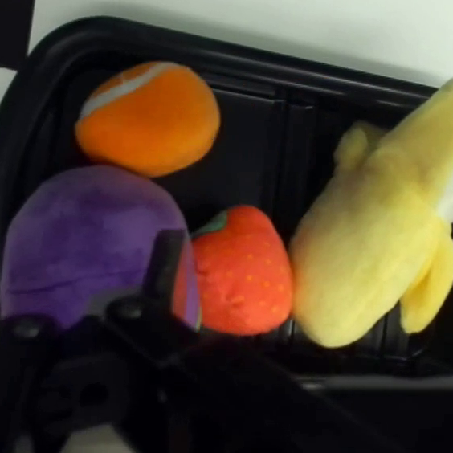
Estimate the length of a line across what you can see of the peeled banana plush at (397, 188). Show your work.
Real span ≈ 12.5 cm
Edge pixels: (320, 345), (452, 78)
Apparent span = √((452 - 320)² + (345 - 78)²) = 298 px
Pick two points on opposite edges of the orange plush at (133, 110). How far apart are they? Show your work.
Real span ≈ 5.1 cm
Edge pixels: (89, 96), (215, 138)
Apparent span = √((215 - 89)² + (138 - 96)²) = 133 px
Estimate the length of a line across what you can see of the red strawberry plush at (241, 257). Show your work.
Real span ≈ 5.3 cm
Edge pixels: (235, 206), (251, 335)
Apparent span = √((251 - 235)² + (335 - 206)²) = 130 px
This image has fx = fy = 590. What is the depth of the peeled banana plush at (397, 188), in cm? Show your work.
Distance = focal length · real span / apparent span = 590 · 12.5 / 298 = 24.7 cm
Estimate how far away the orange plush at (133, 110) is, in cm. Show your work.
Distance = focal length · real span / apparent span = 590 · 5.1 / 133 = 22.6 cm
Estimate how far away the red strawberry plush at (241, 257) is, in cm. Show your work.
Distance = focal length · real span / apparent span = 590 · 5.3 / 130 = 24.1 cm
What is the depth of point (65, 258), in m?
0.18
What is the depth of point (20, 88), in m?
0.23
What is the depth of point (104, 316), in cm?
11.3
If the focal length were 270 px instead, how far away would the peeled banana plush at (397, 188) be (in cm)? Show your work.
Distance = focal length · real span / apparent span = 270 · 12.5 / 298 = 11.3 cm
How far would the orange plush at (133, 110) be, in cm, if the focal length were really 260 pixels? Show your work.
Distance = focal length · real span / apparent span = 260 · 5.1 / 133 = 10.0 cm
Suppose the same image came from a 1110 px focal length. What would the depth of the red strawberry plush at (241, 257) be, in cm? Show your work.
Distance = focal length · real span / apparent span = 1110 · 5.3 / 130 = 45.3 cm
